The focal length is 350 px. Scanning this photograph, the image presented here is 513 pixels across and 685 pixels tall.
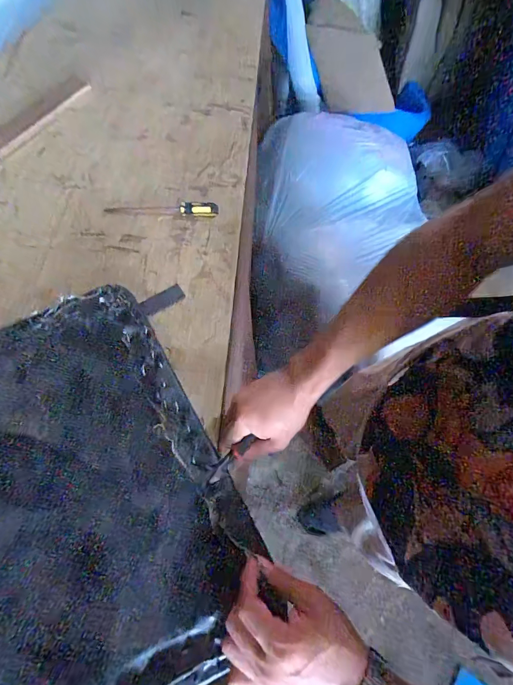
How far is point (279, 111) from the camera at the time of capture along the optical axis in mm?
1117

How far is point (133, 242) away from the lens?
550 mm

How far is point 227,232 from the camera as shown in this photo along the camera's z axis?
0.552 meters

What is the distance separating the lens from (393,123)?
1.732 m

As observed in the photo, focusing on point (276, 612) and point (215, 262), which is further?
point (215, 262)

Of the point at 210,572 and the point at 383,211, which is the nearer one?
the point at 210,572

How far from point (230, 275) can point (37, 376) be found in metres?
0.284

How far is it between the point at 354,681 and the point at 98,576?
227 millimetres

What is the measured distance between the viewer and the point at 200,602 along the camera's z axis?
30.8 cm

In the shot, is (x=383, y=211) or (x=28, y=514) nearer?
(x=28, y=514)

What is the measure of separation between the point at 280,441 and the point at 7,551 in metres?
0.273

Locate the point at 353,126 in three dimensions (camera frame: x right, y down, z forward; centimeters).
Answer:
(31.9, -71.3, 115.2)

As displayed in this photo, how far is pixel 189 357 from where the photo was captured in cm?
47.0

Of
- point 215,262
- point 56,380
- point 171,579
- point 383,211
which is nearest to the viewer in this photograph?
point 171,579

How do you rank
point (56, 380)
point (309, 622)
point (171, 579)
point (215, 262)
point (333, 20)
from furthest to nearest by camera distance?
point (333, 20) → point (215, 262) → point (56, 380) → point (171, 579) → point (309, 622)

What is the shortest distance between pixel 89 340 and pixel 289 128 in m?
1.012

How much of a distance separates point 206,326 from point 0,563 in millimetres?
326

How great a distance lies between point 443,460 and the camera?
324mm

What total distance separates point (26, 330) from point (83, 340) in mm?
74

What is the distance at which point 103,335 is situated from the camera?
1.358 feet

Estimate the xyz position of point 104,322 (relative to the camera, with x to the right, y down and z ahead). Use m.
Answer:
(-0.184, -0.024, 0.420)

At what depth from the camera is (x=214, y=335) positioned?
485 mm

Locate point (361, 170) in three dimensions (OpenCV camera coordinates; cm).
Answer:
(34.0, -55.7, 113.1)
